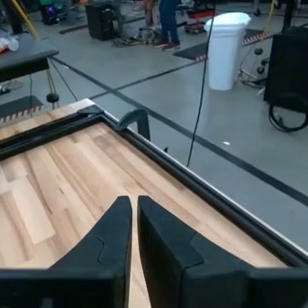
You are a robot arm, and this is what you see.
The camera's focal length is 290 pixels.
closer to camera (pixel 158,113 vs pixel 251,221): pixel 251,221
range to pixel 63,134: 0.76 meters
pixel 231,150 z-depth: 2.20 meters
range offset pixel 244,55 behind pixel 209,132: 1.25 meters
